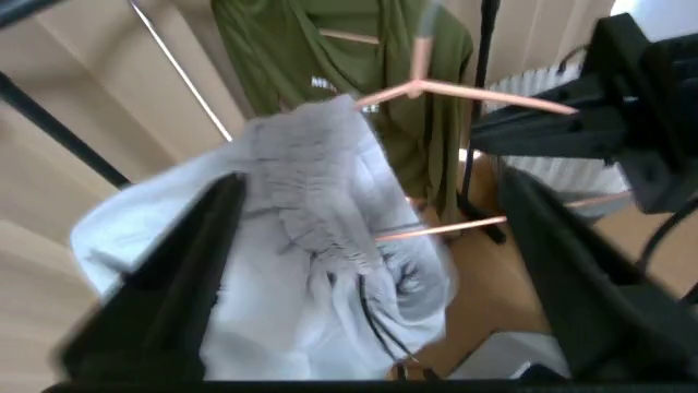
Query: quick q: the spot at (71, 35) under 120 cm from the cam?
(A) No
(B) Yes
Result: (B) Yes
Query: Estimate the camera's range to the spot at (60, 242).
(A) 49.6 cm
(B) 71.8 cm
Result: (B) 71.8 cm
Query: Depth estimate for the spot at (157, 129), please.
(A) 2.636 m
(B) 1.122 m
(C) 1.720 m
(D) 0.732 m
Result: (D) 0.732 m
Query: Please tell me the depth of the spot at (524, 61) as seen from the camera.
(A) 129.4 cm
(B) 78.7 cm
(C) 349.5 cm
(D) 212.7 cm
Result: (A) 129.4 cm
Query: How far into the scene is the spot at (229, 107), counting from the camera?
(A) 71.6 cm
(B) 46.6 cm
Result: (A) 71.6 cm
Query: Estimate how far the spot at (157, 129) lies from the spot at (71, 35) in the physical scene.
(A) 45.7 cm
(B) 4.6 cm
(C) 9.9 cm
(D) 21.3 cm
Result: (D) 21.3 cm
